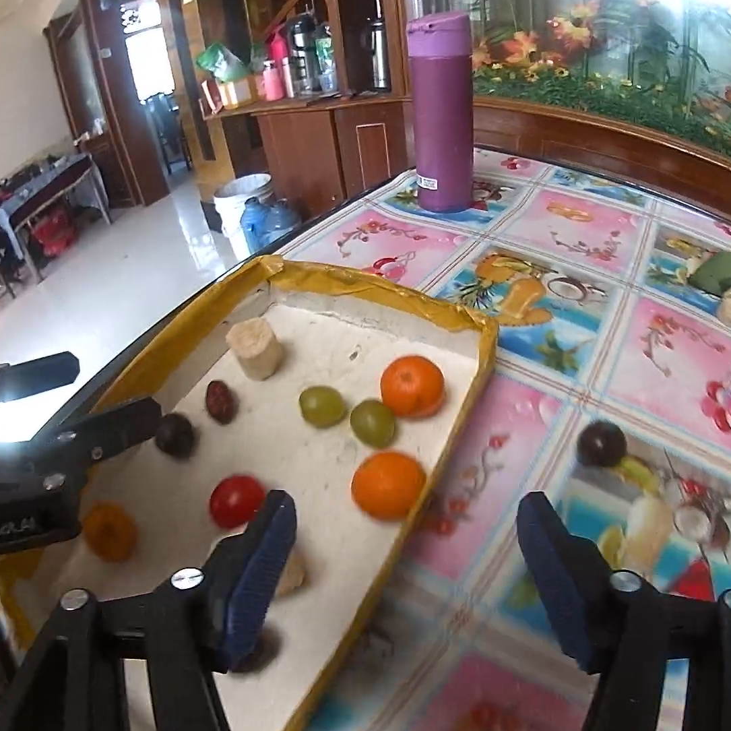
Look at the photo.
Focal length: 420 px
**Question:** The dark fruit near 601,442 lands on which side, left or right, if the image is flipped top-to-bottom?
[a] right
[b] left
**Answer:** a

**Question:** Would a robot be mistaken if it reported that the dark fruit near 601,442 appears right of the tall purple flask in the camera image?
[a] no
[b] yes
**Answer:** a

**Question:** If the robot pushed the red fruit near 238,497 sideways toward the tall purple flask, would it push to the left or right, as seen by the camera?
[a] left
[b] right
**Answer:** b

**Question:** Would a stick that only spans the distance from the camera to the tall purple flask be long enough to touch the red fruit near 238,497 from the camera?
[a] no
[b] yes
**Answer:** b

